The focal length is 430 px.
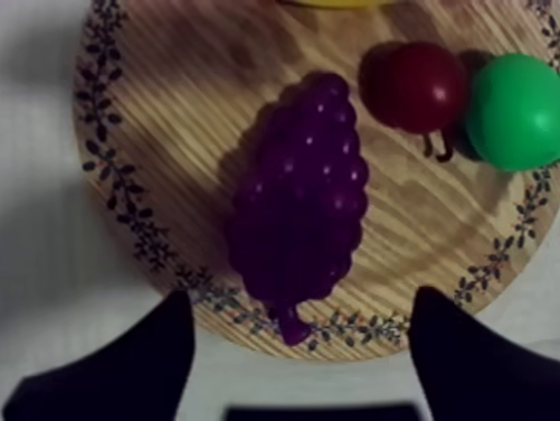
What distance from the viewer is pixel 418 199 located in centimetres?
25.8

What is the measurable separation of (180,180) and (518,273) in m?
0.233

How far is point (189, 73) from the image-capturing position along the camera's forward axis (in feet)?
0.735

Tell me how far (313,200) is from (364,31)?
0.362 feet

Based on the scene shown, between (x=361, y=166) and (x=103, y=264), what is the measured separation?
159 mm

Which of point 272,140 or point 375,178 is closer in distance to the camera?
point 272,140

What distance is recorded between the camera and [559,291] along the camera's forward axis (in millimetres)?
297

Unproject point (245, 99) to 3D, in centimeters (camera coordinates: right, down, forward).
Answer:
(-1.9, -6.1, 23.3)

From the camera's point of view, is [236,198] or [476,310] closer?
[236,198]

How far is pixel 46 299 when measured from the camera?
9.47 inches

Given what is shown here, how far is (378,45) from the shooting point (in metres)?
0.235

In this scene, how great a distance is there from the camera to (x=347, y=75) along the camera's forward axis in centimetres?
23.7

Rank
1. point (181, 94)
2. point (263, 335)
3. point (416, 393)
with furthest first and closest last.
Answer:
point (416, 393) > point (263, 335) > point (181, 94)

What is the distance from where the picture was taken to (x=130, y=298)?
0.248m

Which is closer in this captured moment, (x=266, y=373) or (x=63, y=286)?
(x=63, y=286)

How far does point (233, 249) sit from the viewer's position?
210 mm

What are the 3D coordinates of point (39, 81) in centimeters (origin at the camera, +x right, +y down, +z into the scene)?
(-14.0, -7.5, 21.5)

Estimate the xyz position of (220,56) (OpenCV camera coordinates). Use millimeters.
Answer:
(-33, -84, 226)

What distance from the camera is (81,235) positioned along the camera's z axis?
0.237 meters

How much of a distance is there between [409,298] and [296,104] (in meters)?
0.143

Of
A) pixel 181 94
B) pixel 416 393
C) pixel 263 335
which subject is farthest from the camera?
pixel 416 393

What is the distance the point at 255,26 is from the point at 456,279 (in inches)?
7.92

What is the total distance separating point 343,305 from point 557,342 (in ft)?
0.710
